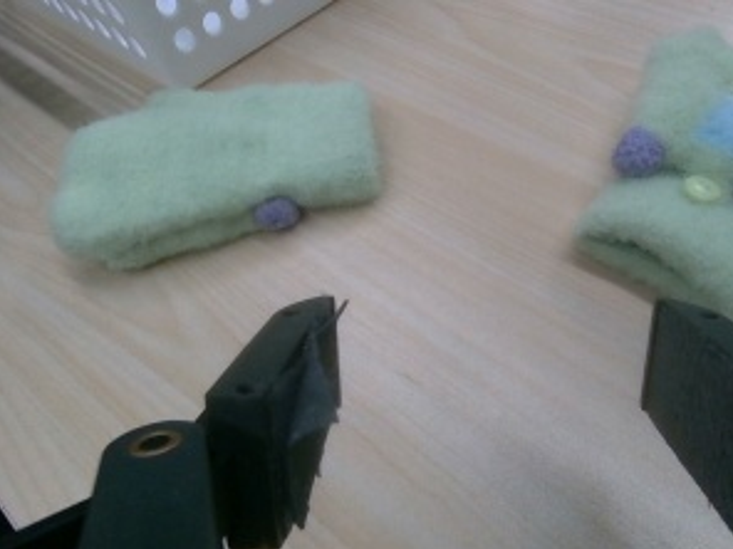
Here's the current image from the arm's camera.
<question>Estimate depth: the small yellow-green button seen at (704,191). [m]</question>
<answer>0.160 m</answer>
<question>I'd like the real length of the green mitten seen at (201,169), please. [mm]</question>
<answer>111 mm</answer>
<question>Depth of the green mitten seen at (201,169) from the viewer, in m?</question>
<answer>0.178 m</answer>
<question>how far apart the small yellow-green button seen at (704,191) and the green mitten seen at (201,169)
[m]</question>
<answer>0.159 m</answer>
